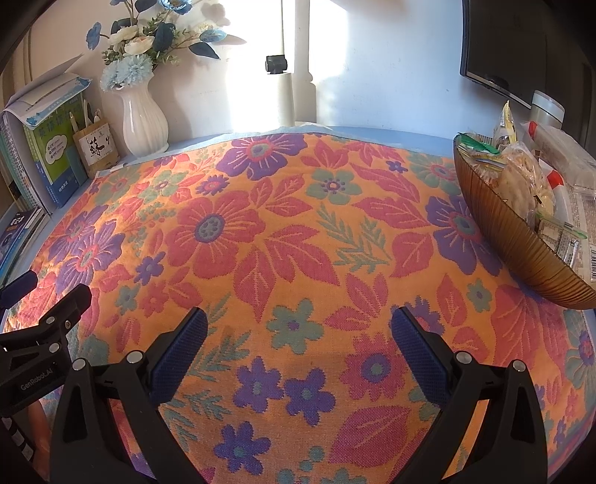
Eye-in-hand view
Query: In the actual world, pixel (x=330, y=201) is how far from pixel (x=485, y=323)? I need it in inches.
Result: 6.8 inches
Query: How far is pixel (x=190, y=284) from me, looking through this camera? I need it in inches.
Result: 6.1 inches
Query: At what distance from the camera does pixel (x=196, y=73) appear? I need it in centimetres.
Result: 30.5 centimetres
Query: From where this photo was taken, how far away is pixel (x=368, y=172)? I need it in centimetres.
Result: 25.2 centimetres
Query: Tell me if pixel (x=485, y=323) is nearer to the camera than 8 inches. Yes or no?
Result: yes
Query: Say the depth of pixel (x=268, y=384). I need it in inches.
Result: 4.3 inches
